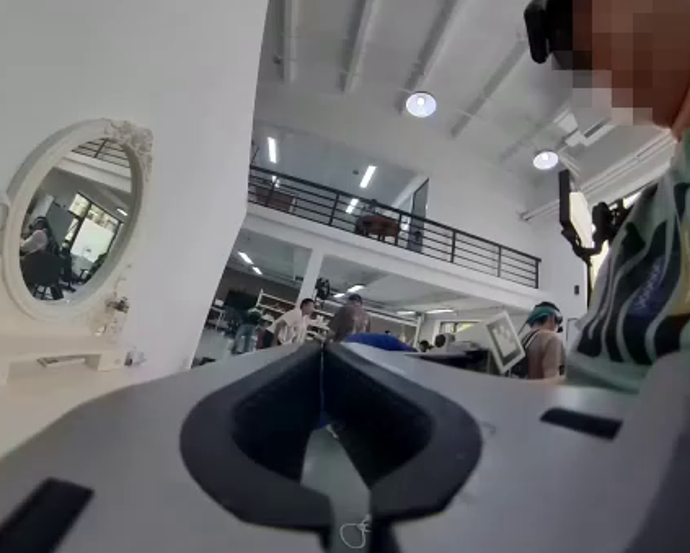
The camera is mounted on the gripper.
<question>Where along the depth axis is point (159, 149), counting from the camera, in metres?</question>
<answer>Maybe 0.743 m.</answer>
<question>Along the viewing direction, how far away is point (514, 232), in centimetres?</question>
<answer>Roughly 601.4 cm.</answer>
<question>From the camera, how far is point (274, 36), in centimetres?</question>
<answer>353.7 cm, roughly.</answer>
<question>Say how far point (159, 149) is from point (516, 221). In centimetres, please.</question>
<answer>About 775.4 cm, straight-line.</answer>
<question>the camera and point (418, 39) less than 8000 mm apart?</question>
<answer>Yes</answer>
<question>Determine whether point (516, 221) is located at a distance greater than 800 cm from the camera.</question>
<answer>No</answer>
